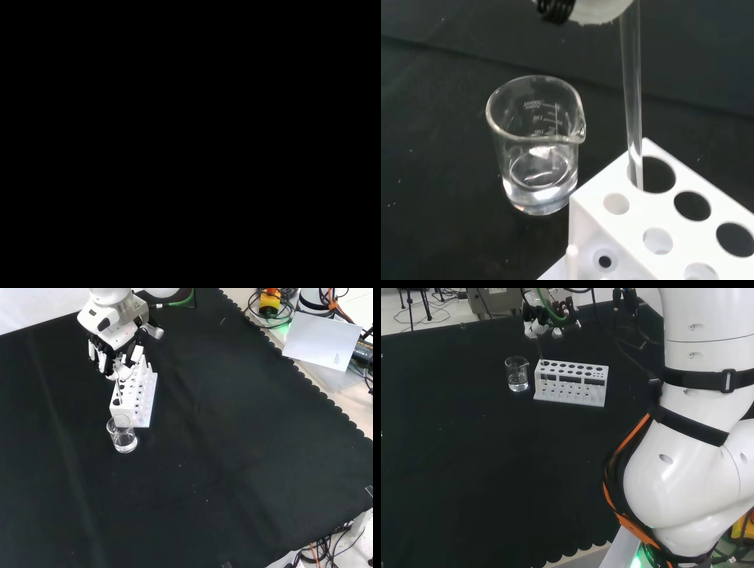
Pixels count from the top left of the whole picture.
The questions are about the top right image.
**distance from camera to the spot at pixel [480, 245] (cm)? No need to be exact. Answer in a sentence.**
The spot at pixel [480, 245] has a depth from the camera of 29cm.

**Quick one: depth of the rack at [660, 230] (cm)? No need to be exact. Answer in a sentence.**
The estimated depth of the rack at [660, 230] from the camera is 20cm.

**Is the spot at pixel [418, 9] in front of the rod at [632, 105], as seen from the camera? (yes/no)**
no

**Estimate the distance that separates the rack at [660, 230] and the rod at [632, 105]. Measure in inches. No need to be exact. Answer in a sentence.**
The distance from the rack at [660, 230] to the rod at [632, 105] is 3in.

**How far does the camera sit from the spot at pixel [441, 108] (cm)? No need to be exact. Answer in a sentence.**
The distance from the camera to the spot at pixel [441, 108] is 39cm.

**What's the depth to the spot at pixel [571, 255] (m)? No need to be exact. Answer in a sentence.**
Along the camera's viewing axis, the spot at pixel [571, 255] is 0.21m out.

